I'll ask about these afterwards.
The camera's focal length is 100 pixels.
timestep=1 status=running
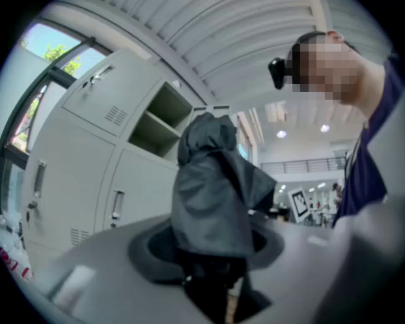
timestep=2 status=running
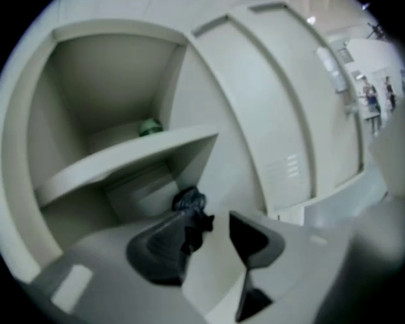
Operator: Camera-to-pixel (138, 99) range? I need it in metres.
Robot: ~0.26m
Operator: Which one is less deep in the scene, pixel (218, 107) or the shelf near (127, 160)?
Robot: The shelf near (127, 160)
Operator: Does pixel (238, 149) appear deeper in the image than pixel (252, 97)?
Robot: Yes
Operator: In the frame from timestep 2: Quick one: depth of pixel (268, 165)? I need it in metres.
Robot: ~0.15m
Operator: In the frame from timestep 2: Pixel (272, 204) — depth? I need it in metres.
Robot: ~0.16m
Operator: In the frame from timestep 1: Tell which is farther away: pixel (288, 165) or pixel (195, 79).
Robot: Pixel (288, 165)
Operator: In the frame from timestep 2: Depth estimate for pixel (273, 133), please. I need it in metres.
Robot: ~0.13m
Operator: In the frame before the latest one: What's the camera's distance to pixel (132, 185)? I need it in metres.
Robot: ~0.32m
